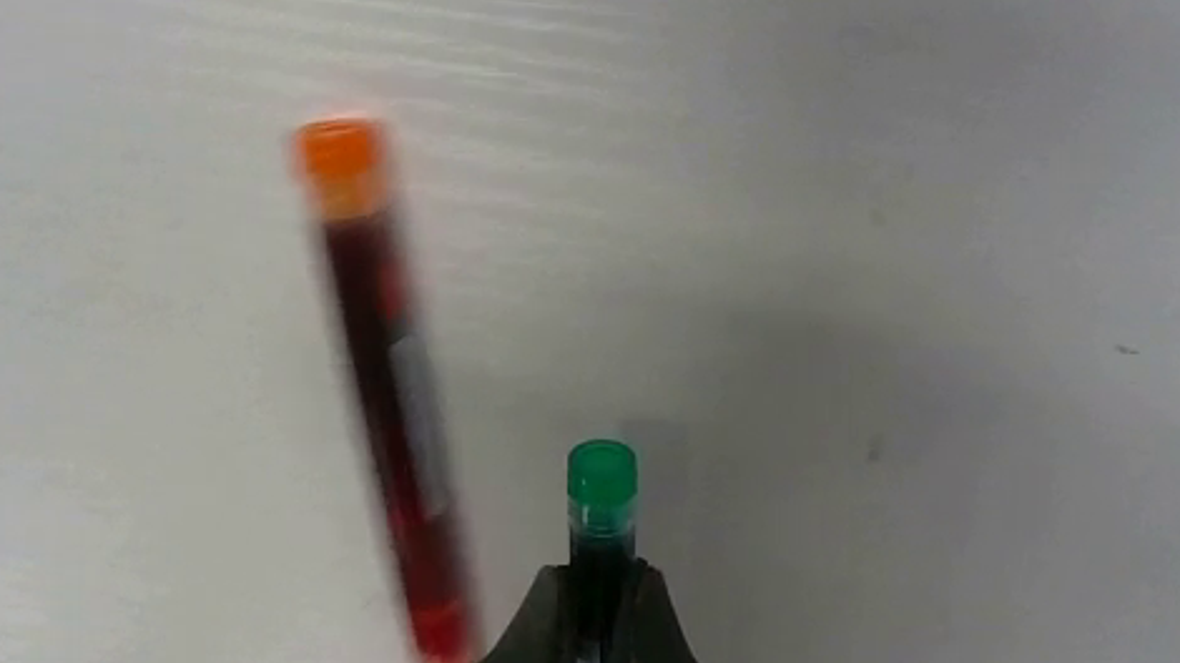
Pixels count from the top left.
Camera distance of the thin green-capped pen? Round it. Don't use digits.
Answer:
Five inches.
Camera distance of the orange cap? Round it. Don't use digits.
Answer:
Five inches.
Tell me how far it is between the orange cap at (342, 164) and the thin green-capped pen at (601, 483). Round it. Don't use digits.
Answer:
Two inches.
